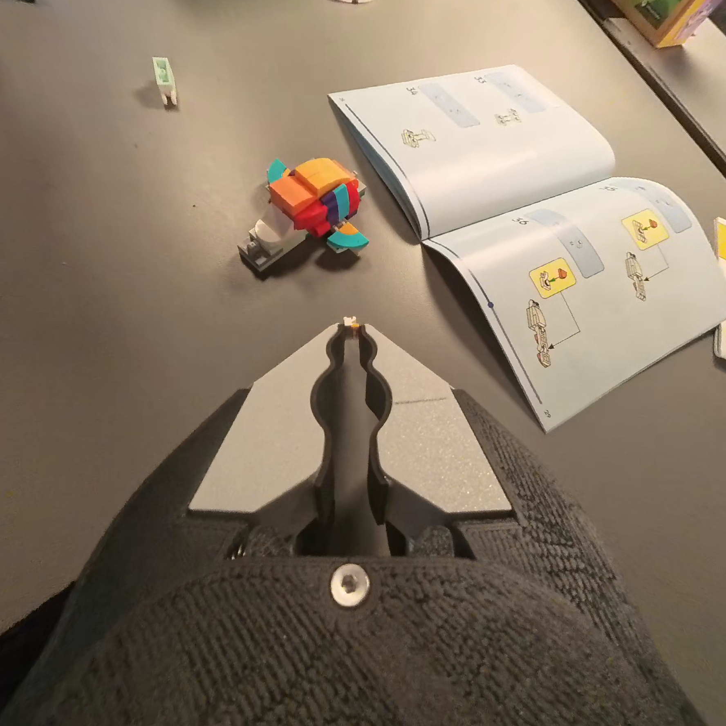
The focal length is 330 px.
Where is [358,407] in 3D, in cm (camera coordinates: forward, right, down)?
(15.4, -0.3, 2.1)

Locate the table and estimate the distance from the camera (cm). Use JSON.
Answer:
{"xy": [88, 304], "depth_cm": 14.4}

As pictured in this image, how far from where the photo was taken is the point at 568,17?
1.037 ft

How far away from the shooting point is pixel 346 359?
161 mm

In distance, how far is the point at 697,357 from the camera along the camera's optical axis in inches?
8.06

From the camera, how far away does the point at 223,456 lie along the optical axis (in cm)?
7.5

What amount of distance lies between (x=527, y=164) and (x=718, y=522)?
8.89 inches

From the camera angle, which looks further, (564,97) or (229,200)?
(564,97)

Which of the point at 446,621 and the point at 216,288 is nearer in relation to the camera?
the point at 446,621

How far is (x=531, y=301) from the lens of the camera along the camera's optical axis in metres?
0.179

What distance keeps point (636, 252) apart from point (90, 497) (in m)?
0.302

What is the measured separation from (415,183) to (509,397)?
0.132 m

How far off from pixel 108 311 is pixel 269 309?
0.232 feet

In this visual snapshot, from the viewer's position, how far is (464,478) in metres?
0.072

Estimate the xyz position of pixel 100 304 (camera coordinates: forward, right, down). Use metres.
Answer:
(0.145, -0.119, -0.027)

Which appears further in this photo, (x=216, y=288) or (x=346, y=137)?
(x=346, y=137)

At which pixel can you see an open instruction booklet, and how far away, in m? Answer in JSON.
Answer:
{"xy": [513, 219], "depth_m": 0.203}

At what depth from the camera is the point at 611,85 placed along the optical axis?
0.290m

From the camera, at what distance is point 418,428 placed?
0.276 ft
